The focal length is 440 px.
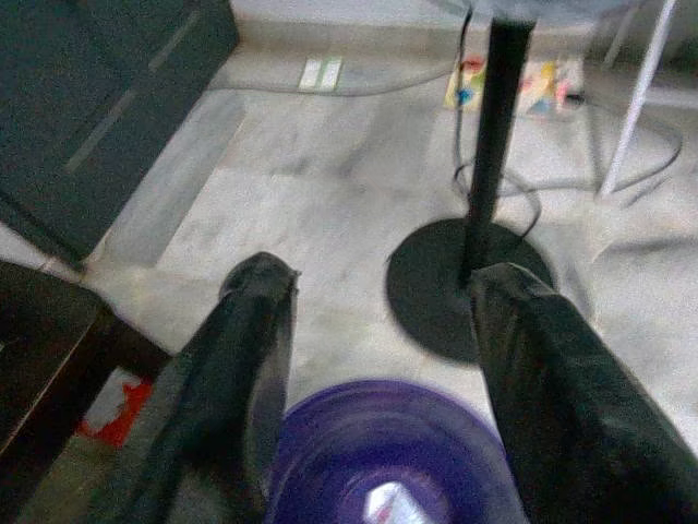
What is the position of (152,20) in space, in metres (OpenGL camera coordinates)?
(-0.417, 0.507, -0.948)

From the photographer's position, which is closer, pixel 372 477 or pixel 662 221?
pixel 372 477

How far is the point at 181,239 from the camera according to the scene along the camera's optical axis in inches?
35.77

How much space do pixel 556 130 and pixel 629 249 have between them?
294 mm

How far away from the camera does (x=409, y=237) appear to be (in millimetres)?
814

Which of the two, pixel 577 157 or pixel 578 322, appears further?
pixel 577 157

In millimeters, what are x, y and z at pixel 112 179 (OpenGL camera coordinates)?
(-492, 165, -933)

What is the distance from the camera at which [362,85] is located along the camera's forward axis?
106.3 centimetres

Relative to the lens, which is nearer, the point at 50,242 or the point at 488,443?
the point at 488,443

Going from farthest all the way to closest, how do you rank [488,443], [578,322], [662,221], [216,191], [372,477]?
1. [216,191]
2. [662,221]
3. [372,477]
4. [488,443]
5. [578,322]

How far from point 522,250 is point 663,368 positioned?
0.857 ft

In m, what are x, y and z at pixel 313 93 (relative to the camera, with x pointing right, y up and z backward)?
(-0.084, 0.399, -1.079)

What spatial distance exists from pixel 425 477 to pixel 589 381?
1.931 ft

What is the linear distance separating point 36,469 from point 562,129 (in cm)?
97.7

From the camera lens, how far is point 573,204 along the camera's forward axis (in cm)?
81.4

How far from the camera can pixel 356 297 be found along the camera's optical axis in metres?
0.785

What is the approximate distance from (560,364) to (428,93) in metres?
1.038

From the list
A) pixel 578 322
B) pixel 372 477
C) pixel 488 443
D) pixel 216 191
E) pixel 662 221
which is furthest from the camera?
pixel 216 191

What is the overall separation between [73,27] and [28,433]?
0.771 meters

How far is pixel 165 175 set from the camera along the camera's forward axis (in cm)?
101.2

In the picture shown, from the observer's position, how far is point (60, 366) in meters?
0.324

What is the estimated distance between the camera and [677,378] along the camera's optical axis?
644mm

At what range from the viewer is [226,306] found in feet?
0.245
